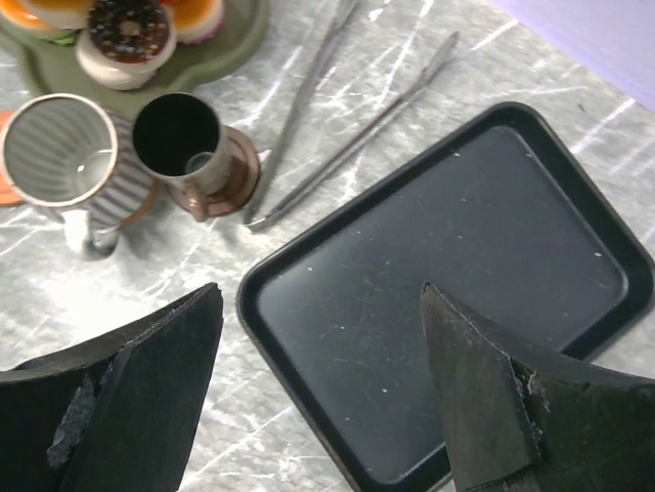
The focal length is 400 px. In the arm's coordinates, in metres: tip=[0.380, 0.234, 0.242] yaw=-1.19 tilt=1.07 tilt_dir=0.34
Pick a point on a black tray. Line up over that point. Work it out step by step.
Black tray: at (504, 222)
Spot straight below the gripper: (317, 311)
Offset right in the picture ≈ 0.182 m
Offset up in the picture ≈ 0.086 m
Picture right, in the arm's axes = (cos(yaw), sin(yaw)) = (cos(-1.19), sin(-1.19)) = (0.372, -0.928)
Picture up, in the arm's axes = (-sin(yaw), cos(yaw)) = (0.928, 0.372)
Move = offset right · picture right + offset up · picture up = 0.182 · (0.372, -0.928) + 0.086 · (0.928, 0.372) = (0.148, -0.137) m
Goal = tip + move = (0.380, 0.234) + (0.148, -0.137) = (0.528, 0.097) m
Distance to move = √(0.148² + (-0.137)²) = 0.202 m
Lined up before moving (within 0.02 m)? 0.202 ≥ 0.02, so no
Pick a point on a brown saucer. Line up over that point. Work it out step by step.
Brown saucer: at (228, 200)
Spot straight below the gripper: (317, 311)
Offset right in the picture ≈ -0.082 m
Offset up in the picture ≈ 0.101 m
Picture right, in the arm's axes = (cos(yaw), sin(yaw)) = (cos(-1.19), sin(-1.19)) = (0.372, -0.928)
Picture up, in the arm's axes = (-sin(yaw), cos(yaw)) = (0.928, 0.372)
Move = offset right · picture right + offset up · picture up = -0.082 · (0.372, -0.928) + 0.101 · (0.928, 0.372) = (0.063, 0.114) m
Goal = tip + move = (0.380, 0.234) + (0.063, 0.114) = (0.443, 0.348) m
Distance to move = √(0.063² + 0.114²) = 0.130 m
Lined up before moving (within 0.02 m)? 0.130 ≥ 0.02, so no
